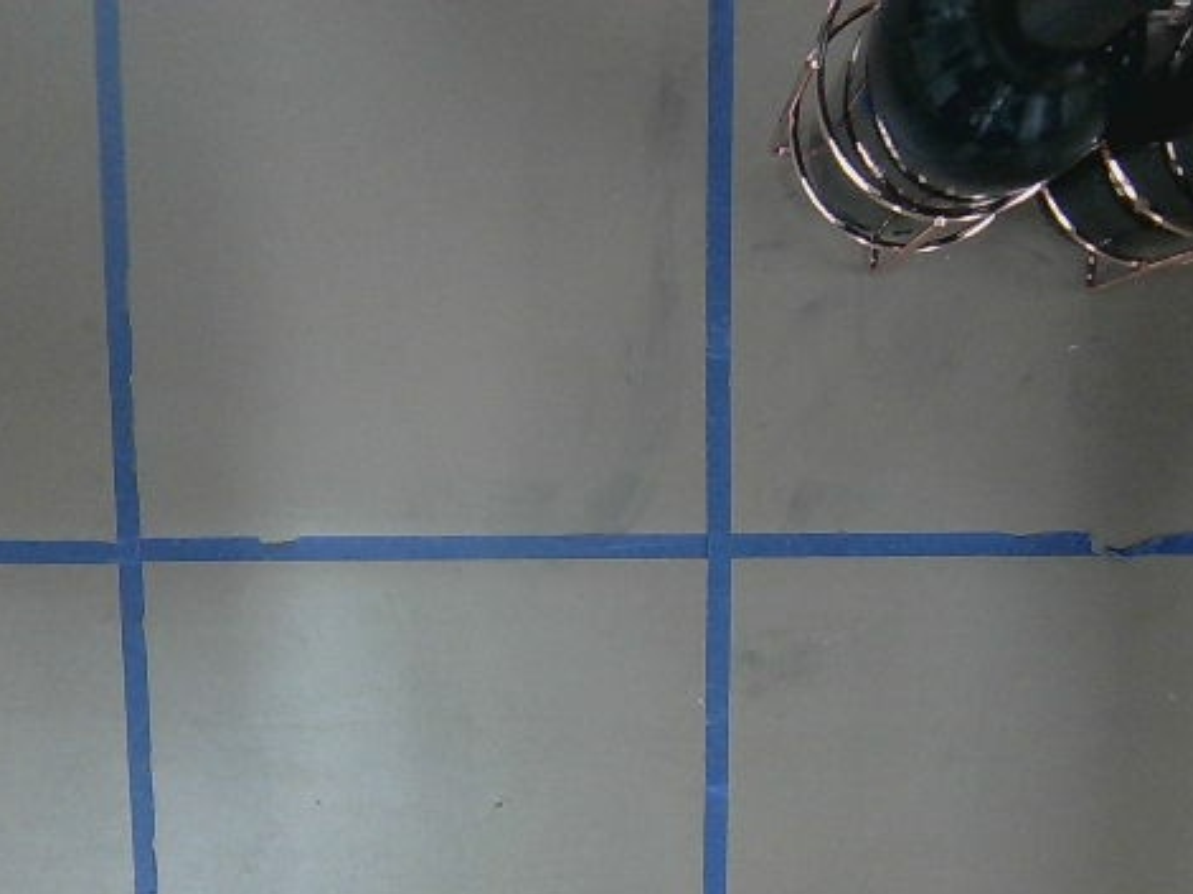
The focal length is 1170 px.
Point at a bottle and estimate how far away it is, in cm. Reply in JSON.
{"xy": [988, 90], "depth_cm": 29.6}
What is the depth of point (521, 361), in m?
0.476
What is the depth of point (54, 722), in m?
0.495
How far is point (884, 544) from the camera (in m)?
0.484
